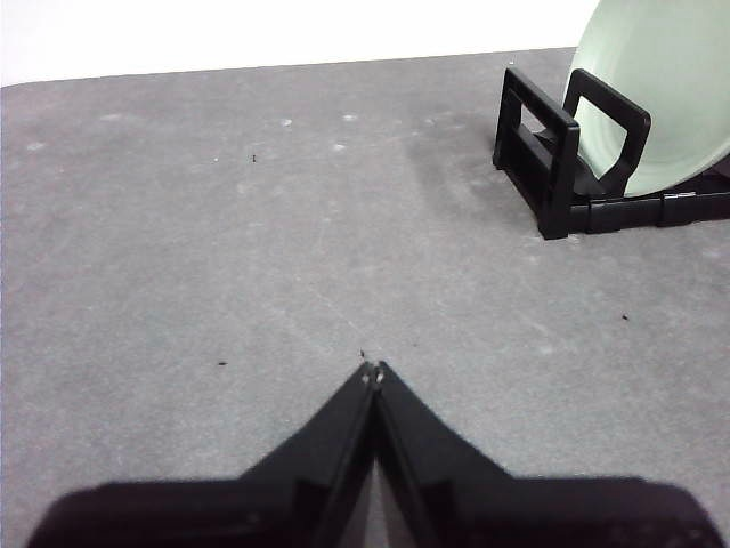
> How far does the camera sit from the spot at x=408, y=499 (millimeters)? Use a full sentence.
From the lens, the spot at x=408, y=499 is about 81 mm away.
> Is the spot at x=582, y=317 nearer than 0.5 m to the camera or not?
yes
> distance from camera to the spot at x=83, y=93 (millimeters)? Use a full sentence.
The z-distance from the camera to the spot at x=83, y=93 is 601 mm.
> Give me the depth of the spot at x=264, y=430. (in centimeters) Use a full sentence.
The camera sees the spot at x=264, y=430 at a depth of 23.1 cm.
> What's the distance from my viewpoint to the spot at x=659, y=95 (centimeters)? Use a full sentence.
The camera sees the spot at x=659, y=95 at a depth of 36.3 cm.
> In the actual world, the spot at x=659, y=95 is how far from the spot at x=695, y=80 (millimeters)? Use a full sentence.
The Euclidean distance from the spot at x=659, y=95 to the spot at x=695, y=80 measures 27 mm.
